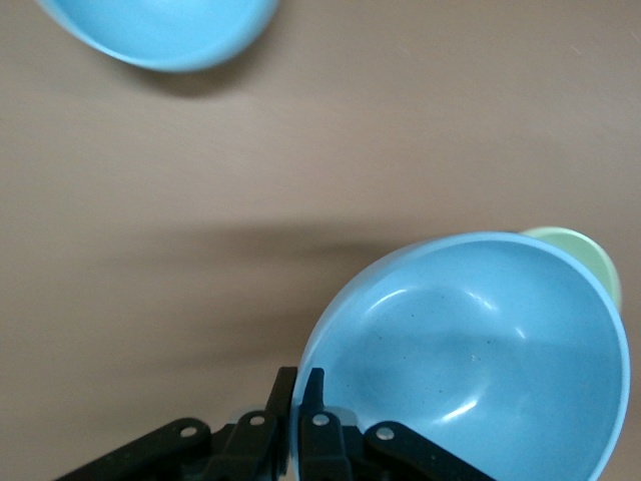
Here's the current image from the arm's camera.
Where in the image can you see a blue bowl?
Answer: (471, 355)
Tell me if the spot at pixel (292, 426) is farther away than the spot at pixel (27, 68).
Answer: No.
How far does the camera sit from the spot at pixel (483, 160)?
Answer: 0.322 m.
